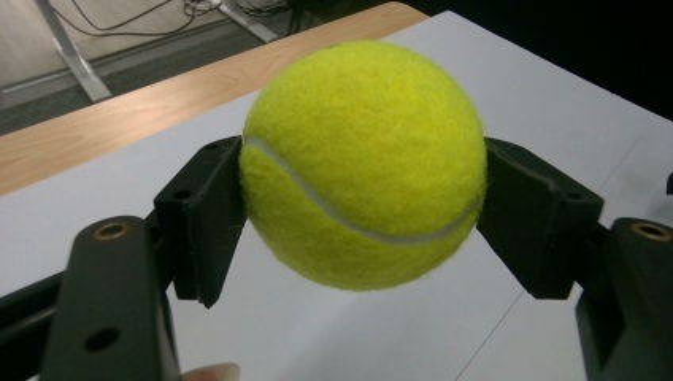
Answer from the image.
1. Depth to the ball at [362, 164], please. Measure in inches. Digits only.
3.1
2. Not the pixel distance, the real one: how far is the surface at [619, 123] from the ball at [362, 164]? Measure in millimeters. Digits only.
445
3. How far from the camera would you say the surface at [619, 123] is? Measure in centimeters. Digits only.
38.6
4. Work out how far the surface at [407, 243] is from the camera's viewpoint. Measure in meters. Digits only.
0.084
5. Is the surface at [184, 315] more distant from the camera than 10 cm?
Yes.
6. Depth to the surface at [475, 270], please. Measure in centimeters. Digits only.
25.1
